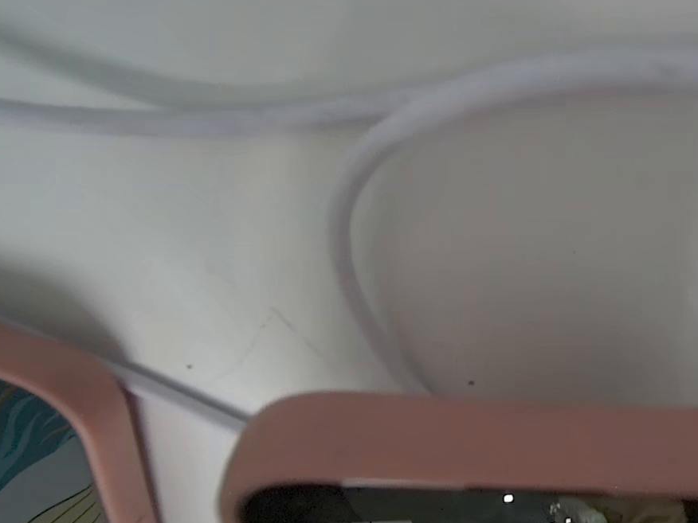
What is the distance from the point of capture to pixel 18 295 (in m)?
0.144

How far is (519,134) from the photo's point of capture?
3.06 inches

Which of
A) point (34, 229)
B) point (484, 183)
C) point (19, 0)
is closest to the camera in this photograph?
point (484, 183)

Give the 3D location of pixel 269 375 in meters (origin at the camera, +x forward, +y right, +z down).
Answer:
(0.125, -0.015, 0.023)

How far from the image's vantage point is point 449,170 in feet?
0.280

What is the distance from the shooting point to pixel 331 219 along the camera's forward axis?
0.325ft

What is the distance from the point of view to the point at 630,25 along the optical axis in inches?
2.54

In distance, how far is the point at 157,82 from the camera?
10.1 cm

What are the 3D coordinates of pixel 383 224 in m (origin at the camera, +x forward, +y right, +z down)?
(0.095, 0.007, -0.006)

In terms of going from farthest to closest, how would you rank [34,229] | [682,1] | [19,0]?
1. [34,229]
2. [19,0]
3. [682,1]

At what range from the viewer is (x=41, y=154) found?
0.391 ft

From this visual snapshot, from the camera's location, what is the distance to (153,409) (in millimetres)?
147

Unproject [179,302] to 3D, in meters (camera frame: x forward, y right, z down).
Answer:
(0.125, -0.032, 0.008)

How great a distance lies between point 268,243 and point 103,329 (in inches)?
2.04

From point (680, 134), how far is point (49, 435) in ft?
0.470

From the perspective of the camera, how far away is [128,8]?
3.80 inches

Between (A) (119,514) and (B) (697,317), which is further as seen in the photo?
(A) (119,514)

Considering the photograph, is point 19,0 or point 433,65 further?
point 19,0

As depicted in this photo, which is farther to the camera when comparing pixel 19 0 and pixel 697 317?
pixel 19 0

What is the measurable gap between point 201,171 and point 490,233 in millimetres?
52

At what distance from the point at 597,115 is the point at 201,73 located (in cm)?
6.3
